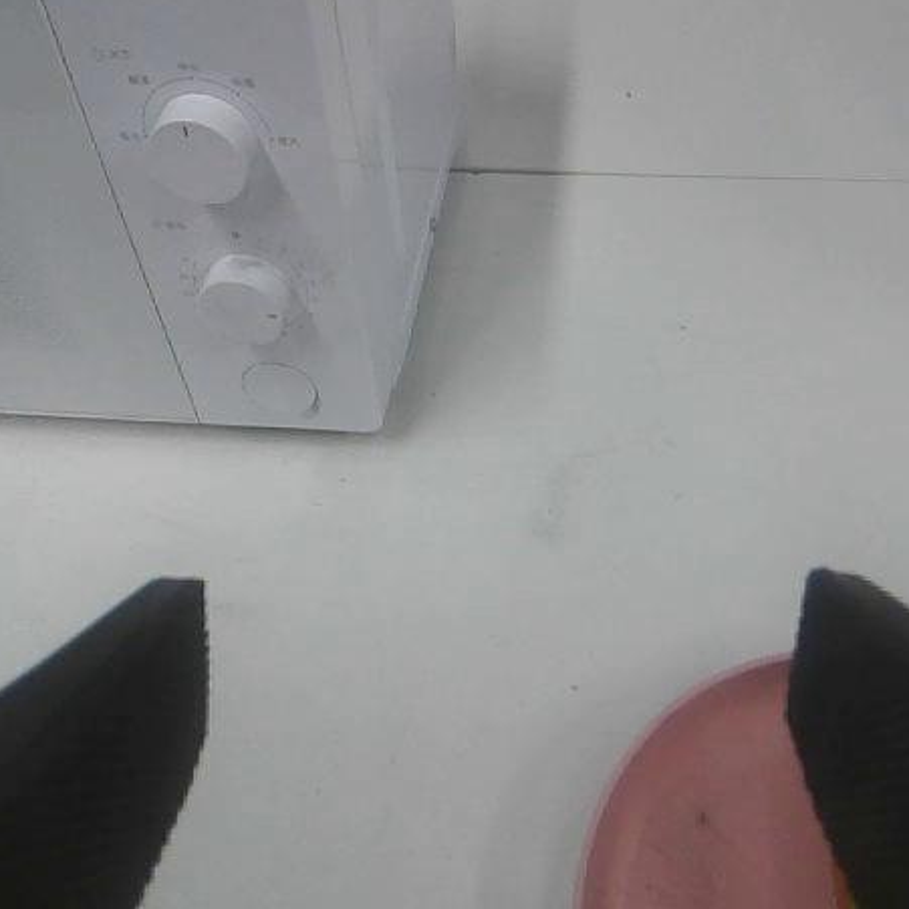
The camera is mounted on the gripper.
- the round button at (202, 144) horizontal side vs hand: Left.
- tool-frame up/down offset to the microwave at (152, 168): Up: 15 mm.
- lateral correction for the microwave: Left.
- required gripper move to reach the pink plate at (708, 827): Right: 81 mm; down: 212 mm; forward: 188 mm.
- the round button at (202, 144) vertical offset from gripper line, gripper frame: Up: 25 mm.
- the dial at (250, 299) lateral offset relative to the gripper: Left: 96 mm.
